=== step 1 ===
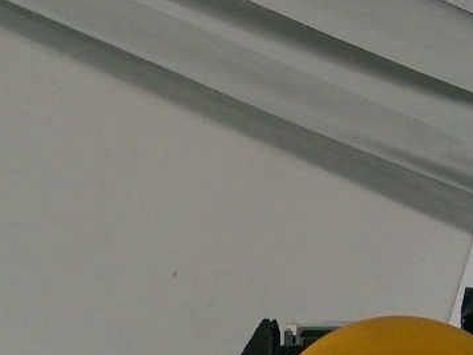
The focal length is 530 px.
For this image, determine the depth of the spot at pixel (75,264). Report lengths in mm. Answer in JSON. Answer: {"result_mm": 783}
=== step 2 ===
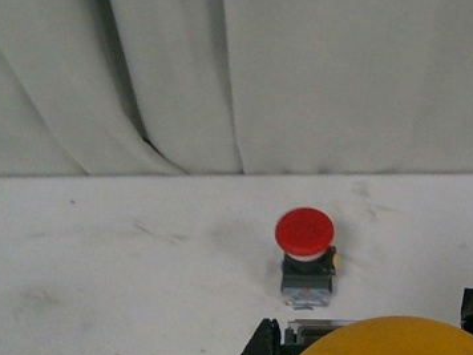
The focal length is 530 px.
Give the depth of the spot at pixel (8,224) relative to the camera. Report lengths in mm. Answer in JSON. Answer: {"result_mm": 483}
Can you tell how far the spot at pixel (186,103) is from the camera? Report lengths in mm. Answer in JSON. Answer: {"result_mm": 399}
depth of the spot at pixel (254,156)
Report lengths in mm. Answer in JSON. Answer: {"result_mm": 448}
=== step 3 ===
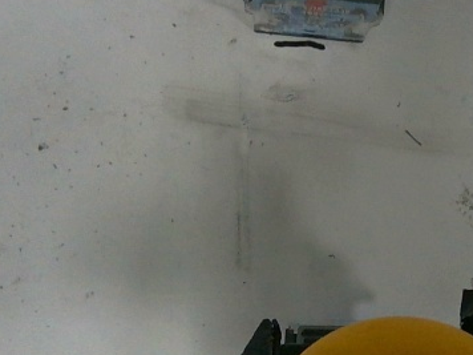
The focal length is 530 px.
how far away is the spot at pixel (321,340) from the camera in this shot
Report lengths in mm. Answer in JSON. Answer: {"result_mm": 69}
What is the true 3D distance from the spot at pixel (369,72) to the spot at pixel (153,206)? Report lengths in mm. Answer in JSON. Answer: {"result_mm": 75}
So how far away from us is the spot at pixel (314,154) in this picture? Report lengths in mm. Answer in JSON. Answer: {"result_mm": 155}
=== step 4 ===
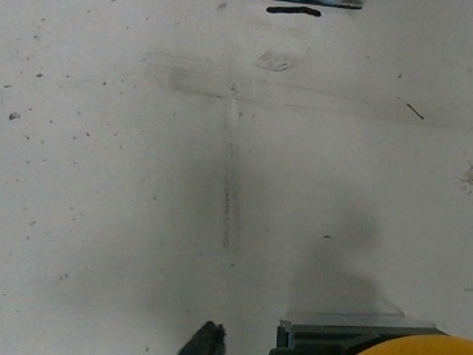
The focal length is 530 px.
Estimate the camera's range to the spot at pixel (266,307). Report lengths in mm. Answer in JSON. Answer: {"result_mm": 137}
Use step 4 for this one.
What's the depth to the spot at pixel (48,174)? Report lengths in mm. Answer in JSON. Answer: {"result_mm": 145}
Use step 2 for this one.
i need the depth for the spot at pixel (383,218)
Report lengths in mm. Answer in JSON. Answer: {"result_mm": 431}
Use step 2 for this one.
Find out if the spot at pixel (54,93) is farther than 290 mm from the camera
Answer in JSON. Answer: {"result": true}
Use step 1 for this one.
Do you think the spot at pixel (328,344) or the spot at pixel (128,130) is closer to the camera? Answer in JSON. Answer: {"result": "spot at pixel (328,344)"}
